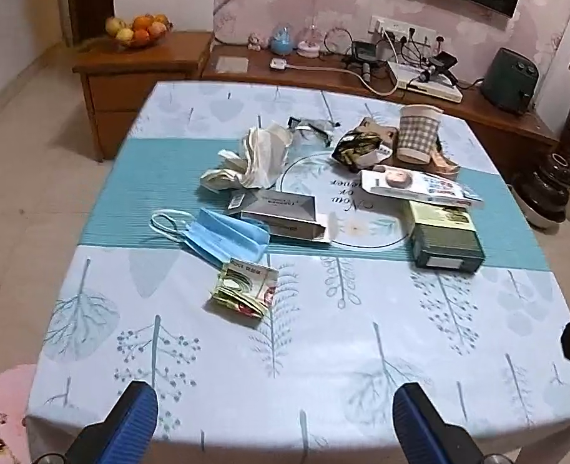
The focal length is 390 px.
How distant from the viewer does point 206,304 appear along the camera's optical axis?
0.376m

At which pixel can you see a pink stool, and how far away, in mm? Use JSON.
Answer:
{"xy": [6, 419], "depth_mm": 530}

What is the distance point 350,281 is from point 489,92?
6.096 feet

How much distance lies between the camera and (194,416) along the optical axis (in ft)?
0.975

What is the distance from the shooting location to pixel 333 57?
173.0 centimetres

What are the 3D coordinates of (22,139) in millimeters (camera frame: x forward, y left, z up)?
(1644, 1354, 530)

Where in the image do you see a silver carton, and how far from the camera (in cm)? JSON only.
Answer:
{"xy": [287, 213], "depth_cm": 44.3}

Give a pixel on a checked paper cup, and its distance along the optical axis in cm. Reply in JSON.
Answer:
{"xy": [419, 133], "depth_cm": 55.1}

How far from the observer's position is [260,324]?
0.369 metres

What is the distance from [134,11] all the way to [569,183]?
221.1 cm

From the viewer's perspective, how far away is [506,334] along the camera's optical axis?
398 millimetres

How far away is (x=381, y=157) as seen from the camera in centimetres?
53.5

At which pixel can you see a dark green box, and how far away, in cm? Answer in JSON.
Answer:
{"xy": [446, 239], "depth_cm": 44.6}

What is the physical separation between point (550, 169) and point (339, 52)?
118.9 centimetres

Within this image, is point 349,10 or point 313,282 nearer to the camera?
point 313,282

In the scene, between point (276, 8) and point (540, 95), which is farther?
point (540, 95)

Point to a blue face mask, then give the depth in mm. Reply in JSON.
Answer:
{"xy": [225, 239], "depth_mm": 424}

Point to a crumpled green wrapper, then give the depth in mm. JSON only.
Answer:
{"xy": [245, 288], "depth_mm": 379}

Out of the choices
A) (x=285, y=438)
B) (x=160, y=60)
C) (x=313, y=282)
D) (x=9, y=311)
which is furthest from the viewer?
(x=160, y=60)

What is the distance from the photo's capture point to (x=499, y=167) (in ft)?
5.933

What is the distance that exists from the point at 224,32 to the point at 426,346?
1.750 meters

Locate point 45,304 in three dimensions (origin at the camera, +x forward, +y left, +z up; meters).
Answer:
(1.045, 0.761, -0.207)

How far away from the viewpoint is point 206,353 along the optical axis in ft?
1.116
